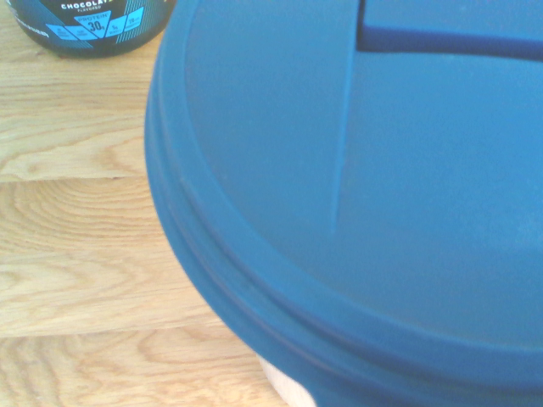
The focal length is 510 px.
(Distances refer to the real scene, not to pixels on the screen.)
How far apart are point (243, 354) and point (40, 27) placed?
0.257 meters

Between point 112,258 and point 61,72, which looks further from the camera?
point 61,72

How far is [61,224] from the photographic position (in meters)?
0.323

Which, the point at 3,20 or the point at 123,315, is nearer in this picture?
the point at 123,315

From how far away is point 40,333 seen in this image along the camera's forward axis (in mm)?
292

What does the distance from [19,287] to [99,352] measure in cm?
6.5

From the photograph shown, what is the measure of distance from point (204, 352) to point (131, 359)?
40mm

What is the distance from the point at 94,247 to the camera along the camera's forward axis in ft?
1.036

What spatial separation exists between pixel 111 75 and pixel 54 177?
8.9 cm

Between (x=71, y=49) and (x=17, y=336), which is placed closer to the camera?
(x=17, y=336)

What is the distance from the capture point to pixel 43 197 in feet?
1.090

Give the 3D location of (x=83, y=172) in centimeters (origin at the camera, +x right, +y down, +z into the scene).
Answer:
(-12.4, -1.7, 34.0)

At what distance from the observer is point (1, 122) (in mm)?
359

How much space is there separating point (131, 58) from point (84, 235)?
0.471 ft

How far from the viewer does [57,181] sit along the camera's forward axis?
33.8 cm

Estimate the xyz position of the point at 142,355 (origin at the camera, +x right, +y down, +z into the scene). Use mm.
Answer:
(-72, 87, 286)

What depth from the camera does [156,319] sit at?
0.969ft

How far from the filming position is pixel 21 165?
0.343 meters

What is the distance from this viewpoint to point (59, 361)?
285mm

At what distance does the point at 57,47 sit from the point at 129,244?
163 millimetres

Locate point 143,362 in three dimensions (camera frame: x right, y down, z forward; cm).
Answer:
(-7.1, 9.0, 28.4)
